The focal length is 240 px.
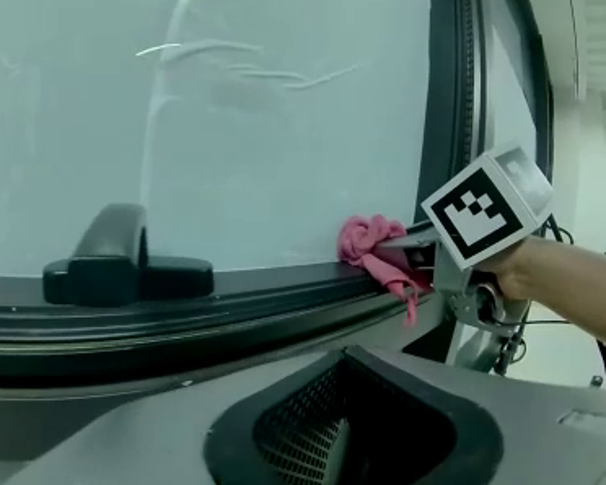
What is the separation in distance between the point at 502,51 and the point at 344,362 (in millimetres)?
1124

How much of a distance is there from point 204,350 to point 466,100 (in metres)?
0.449

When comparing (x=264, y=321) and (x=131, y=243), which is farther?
(x=264, y=321)

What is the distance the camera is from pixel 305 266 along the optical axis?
28.4 centimetres

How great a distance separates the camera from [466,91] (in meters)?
0.289

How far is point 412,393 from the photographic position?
0.067 m

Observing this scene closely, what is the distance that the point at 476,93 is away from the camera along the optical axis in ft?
0.935

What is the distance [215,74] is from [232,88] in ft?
0.064

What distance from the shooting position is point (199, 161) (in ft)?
0.649

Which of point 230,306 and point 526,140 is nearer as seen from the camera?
point 230,306

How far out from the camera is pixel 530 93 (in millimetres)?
902

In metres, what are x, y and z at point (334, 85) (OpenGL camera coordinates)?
(0.034, 0.182, -0.249)

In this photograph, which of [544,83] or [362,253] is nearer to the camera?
[362,253]

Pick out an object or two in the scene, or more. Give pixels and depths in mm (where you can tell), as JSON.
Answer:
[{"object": "cloth", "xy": [372, 246], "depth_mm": 287}, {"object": "handle", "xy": [118, 266]}]

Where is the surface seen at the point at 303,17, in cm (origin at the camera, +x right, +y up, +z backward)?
(-0.6, 24.5, -20.5)

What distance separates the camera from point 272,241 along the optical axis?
258 mm

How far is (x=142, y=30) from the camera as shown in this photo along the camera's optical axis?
139mm

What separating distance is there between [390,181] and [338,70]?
170 mm
